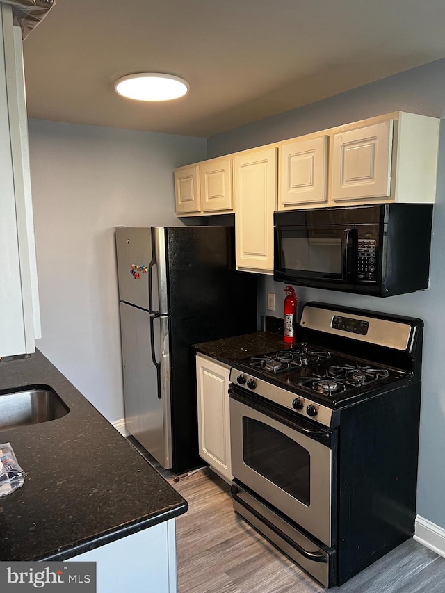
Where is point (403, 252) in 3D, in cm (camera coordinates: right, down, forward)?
(81, -20, 198)

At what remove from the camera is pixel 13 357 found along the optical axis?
927 mm

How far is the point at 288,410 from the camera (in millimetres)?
2082

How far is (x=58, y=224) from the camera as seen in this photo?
3100mm

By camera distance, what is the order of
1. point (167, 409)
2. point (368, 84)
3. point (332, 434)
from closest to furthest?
1. point (332, 434)
2. point (368, 84)
3. point (167, 409)

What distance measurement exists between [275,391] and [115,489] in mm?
1056

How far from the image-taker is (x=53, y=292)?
3127mm

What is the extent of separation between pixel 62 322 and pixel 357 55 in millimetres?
2482

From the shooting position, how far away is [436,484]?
86.7 inches

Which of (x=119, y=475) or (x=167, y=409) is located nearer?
(x=119, y=475)

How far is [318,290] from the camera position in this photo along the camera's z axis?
2.72 m

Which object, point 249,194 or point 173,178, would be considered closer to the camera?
point 249,194

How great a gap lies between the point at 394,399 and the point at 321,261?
2.44 feet

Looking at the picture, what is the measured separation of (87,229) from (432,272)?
2.30 metres

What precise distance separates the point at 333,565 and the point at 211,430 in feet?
3.39

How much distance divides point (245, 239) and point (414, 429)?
142 cm

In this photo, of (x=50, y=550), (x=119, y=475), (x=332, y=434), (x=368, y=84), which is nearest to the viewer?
(x=50, y=550)

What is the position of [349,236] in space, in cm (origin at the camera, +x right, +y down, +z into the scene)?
(58, -28, 201)

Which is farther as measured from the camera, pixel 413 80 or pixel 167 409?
pixel 167 409

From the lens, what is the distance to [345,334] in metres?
2.45

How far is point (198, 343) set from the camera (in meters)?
2.93

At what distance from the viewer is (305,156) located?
222cm

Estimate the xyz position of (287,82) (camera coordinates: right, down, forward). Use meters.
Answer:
(0.32, -1.07, 2.20)
